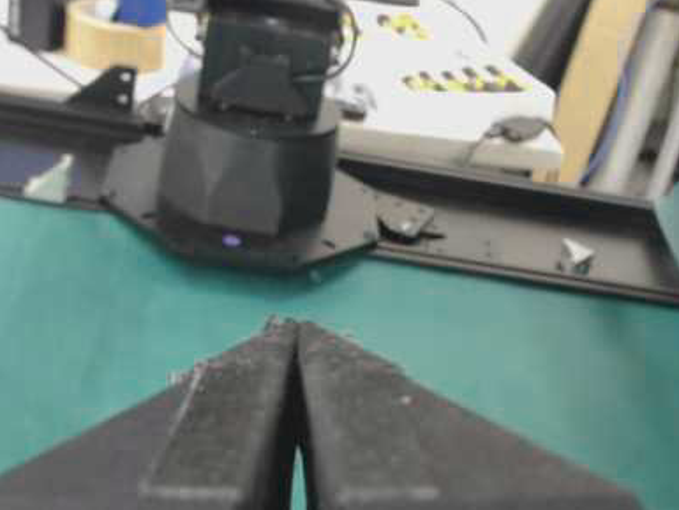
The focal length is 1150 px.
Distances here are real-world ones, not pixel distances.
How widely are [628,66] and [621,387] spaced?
2.288 meters

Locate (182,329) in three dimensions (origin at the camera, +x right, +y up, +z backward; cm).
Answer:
(-9.5, -4.5, -69.2)

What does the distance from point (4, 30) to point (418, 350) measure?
63.4 centimetres

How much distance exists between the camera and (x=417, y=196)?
3.069ft

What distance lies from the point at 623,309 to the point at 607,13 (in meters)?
2.115

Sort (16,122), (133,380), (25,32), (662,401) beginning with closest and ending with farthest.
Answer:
1. (133,380)
2. (662,401)
3. (16,122)
4. (25,32)

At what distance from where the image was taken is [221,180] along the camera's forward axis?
0.747m

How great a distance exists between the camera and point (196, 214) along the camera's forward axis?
76.5cm

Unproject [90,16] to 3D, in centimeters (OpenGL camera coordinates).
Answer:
(-25.4, 24.3, -117.7)

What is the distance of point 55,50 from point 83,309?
1.871ft

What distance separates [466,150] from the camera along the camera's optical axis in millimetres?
1161

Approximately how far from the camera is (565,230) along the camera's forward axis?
93.0cm

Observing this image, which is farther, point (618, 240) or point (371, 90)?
point (371, 90)

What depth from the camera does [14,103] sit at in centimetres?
90.8

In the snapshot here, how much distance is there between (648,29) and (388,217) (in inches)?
84.82

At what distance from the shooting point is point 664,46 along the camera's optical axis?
9.308ft

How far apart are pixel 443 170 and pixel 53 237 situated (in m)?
0.343

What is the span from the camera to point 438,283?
2.645 ft

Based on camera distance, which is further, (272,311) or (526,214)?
(526,214)

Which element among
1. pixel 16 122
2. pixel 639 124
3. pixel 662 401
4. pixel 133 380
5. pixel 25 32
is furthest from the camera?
pixel 639 124

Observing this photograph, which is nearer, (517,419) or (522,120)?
(517,419)

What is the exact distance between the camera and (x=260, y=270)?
768 millimetres

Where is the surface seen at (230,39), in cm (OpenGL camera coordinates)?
(-6.7, 13.1, -70.4)
